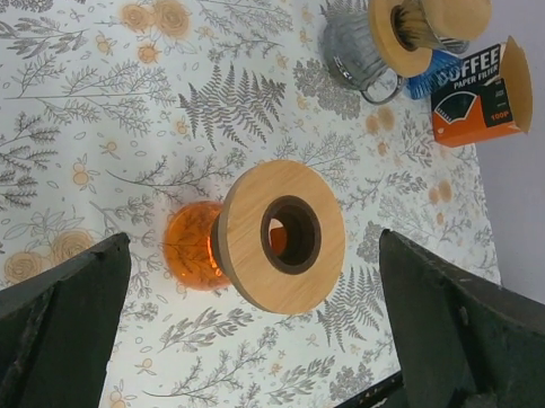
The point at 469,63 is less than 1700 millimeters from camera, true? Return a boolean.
true

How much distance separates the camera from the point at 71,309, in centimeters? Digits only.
10.1

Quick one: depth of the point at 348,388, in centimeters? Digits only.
56.1

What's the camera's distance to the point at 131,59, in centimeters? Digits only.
42.9

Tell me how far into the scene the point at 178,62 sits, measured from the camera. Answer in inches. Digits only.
18.2

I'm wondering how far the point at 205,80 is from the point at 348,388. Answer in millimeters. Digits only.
410

